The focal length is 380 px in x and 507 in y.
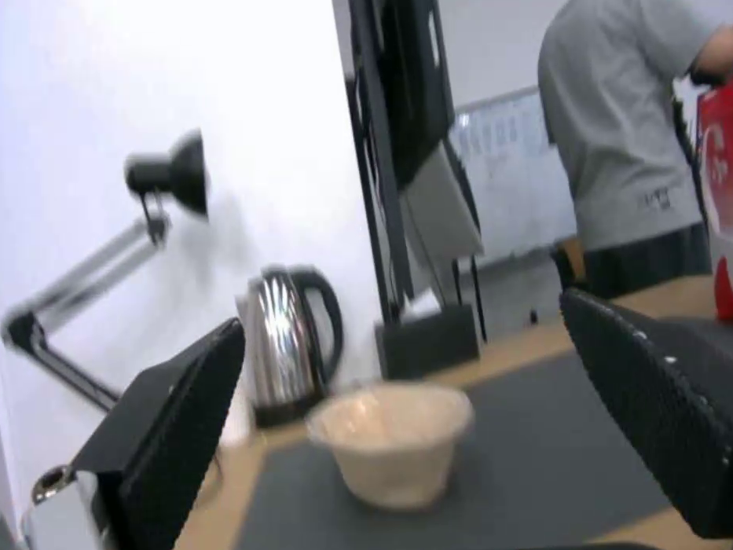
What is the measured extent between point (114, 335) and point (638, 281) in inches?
58.37

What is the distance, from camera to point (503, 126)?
9.588 feet

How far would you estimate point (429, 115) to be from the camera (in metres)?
0.934

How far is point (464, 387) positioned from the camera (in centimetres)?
70.0

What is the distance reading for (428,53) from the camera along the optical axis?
90.0 cm

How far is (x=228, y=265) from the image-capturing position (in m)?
0.911

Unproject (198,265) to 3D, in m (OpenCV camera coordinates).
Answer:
(-0.397, -0.017, 0.907)

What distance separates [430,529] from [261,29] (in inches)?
35.13

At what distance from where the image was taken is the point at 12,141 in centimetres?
87.1

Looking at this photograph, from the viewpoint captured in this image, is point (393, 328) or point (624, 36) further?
point (624, 36)

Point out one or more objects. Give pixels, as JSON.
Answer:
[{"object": "beige paper bowl", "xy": [388, 441]}]

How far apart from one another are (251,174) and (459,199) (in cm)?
122.0

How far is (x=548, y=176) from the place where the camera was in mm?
2947

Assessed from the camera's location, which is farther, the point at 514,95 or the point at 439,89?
the point at 514,95

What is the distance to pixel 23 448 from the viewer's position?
0.861 m

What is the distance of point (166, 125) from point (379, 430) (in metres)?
0.766

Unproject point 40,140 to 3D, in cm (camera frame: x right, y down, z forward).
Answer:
(-74.9, -23.2, 87.7)

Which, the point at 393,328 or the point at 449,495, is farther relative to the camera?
the point at 393,328
